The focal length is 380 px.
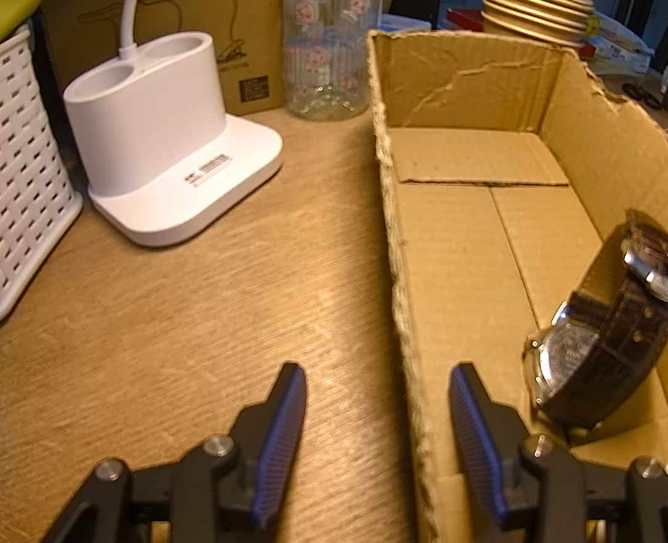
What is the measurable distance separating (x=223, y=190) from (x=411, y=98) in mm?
120

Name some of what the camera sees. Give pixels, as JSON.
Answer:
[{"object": "box", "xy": [404, 275]}]

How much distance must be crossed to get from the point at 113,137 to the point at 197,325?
0.104 m

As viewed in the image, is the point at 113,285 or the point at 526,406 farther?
the point at 113,285

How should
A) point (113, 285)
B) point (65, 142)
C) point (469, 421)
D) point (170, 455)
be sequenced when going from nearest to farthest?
1. point (469, 421)
2. point (170, 455)
3. point (113, 285)
4. point (65, 142)

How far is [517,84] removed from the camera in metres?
0.194

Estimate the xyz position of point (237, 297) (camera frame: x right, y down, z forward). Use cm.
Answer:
(-4.0, 1.0, 15.5)

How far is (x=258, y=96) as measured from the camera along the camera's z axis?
0.250m

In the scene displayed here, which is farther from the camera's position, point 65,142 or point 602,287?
point 65,142

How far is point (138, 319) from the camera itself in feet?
0.484

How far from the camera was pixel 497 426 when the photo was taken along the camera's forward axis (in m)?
0.080

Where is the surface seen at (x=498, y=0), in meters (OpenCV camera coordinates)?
(0.095, -0.167, 0.174)

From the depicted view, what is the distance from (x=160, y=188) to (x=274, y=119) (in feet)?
0.340

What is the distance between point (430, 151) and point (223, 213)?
11.9 cm

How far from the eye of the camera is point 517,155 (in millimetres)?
202

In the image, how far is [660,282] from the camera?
70mm

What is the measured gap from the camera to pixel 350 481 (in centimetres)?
10.9

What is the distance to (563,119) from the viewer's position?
7.31 inches
